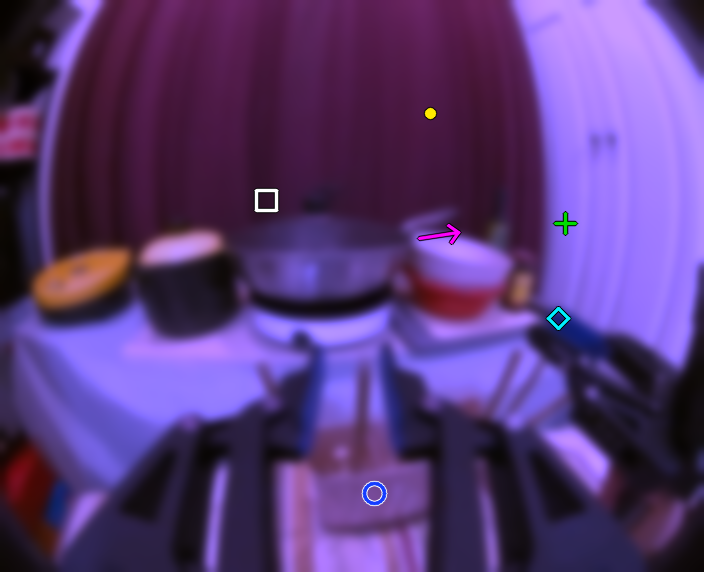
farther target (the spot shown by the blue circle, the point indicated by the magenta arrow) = point indicated by the magenta arrow
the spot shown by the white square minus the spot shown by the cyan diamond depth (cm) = 60
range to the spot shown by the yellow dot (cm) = 71
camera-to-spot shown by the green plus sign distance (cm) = 67
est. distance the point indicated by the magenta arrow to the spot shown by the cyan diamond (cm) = 77
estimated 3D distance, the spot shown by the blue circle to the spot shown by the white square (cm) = 77
